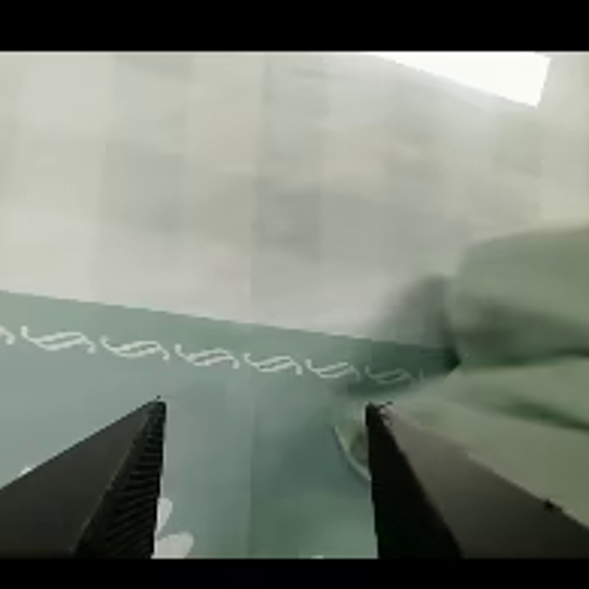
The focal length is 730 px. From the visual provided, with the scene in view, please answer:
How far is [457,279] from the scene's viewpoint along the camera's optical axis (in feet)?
1.340

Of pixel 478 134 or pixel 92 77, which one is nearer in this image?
pixel 92 77

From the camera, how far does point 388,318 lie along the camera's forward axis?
0.391m

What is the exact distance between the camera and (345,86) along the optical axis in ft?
1.330

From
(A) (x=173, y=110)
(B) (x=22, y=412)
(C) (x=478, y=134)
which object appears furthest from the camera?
(C) (x=478, y=134)

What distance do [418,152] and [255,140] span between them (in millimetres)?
102

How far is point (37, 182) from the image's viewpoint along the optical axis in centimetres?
31.9

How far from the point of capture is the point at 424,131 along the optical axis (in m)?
0.425

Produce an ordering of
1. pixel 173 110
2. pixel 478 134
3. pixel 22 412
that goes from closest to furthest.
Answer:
pixel 22 412, pixel 173 110, pixel 478 134

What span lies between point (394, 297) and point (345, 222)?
0.160 feet

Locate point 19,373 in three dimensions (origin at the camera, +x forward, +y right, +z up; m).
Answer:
(0.301, -0.115, -0.033)

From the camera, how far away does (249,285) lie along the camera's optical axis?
0.357 metres

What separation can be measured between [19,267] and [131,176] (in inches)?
2.66

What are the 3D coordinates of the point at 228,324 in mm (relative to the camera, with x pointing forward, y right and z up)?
(348, -32, -15)

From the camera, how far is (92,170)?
13.05 inches

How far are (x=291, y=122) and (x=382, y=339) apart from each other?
4.90 inches

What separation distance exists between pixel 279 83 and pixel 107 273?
0.462 ft

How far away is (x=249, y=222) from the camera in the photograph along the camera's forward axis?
0.364 meters

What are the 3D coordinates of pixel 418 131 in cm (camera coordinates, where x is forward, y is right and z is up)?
(42.3, 7.1, 9.4)

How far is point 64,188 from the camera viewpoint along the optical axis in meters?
0.324

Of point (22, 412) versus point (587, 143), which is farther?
point (587, 143)
